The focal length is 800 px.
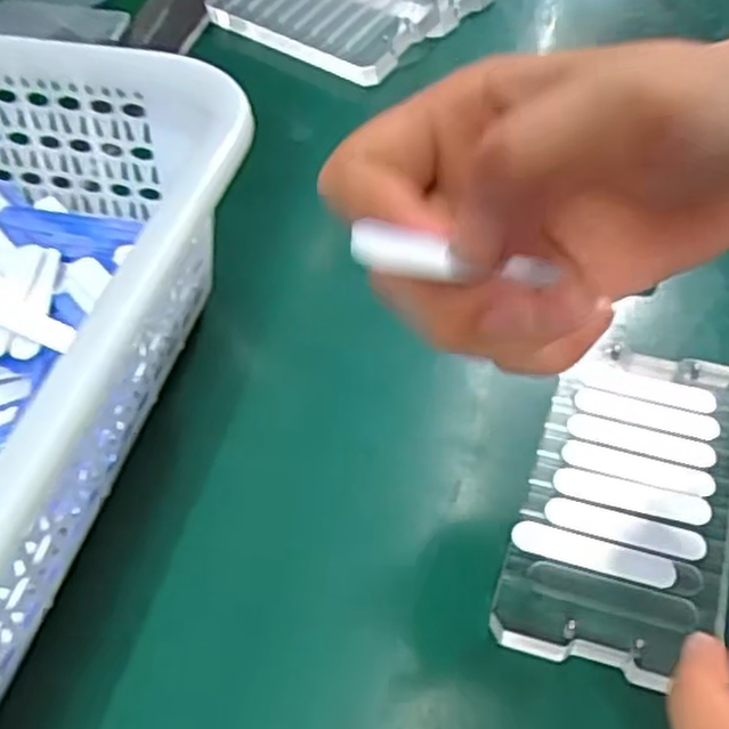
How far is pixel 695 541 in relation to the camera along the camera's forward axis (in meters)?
0.244

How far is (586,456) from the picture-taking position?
0.882ft

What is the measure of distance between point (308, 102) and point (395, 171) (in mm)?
273

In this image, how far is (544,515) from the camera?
0.843 ft

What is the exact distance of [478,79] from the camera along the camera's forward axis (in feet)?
0.621

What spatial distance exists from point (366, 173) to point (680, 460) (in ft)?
0.507

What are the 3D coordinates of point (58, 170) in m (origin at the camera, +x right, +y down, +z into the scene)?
(-0.119, -0.077, 0.342)

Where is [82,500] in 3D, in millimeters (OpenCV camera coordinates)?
(-83, 41, 255)

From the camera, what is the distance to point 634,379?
0.288 m

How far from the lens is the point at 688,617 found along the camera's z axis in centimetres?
23.0

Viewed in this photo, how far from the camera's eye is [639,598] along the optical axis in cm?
23.6

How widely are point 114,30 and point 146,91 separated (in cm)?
21.2

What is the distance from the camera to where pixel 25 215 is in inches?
13.41

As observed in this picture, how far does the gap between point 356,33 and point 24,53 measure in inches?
7.48

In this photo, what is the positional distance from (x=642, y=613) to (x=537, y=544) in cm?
3.8

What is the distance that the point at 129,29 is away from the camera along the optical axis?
1.596ft

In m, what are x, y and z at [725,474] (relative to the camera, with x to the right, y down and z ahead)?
(0.123, 0.037, 0.259)

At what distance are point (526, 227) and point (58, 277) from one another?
216mm
